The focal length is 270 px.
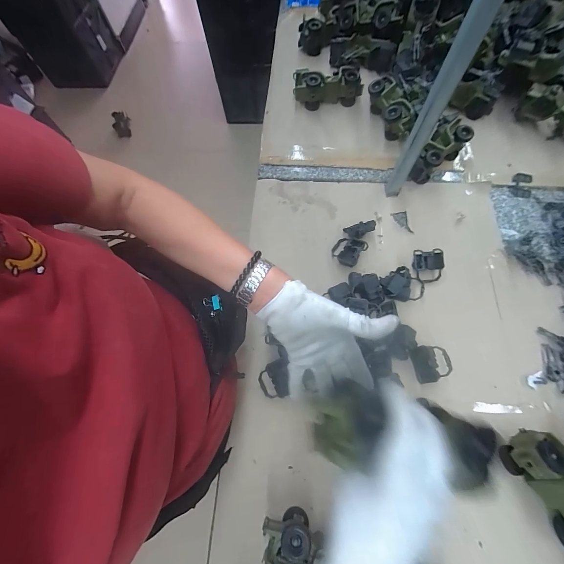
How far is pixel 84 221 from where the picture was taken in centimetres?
28.5

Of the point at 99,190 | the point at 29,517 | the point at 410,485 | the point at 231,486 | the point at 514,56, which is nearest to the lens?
the point at 29,517

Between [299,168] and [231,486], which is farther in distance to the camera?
[299,168]

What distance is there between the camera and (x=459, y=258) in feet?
2.124

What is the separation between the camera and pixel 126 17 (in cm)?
196.2

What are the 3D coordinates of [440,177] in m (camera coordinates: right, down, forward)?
(0.432, -0.287, 0.745)

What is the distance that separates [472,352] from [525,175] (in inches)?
20.44

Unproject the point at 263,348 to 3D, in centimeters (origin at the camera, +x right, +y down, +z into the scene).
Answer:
(-4.0, 14.6, 59.7)

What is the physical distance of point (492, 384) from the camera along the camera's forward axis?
541mm

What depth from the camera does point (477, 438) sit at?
27.1 cm

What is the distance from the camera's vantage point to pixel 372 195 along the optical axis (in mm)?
729

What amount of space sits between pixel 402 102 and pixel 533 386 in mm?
734

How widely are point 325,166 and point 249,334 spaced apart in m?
0.506

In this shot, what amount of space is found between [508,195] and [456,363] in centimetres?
48.4

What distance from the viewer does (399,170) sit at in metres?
0.649

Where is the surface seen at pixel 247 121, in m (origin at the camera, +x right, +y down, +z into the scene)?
(-0.235, -1.093, 1.861)

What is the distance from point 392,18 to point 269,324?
1.032m

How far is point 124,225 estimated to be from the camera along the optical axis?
308 mm

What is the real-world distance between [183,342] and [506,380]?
618 mm

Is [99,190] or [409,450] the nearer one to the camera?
[409,450]

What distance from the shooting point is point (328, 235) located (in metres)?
0.695

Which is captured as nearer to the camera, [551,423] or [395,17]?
[551,423]

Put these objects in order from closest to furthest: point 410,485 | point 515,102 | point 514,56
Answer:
point 410,485 → point 514,56 → point 515,102
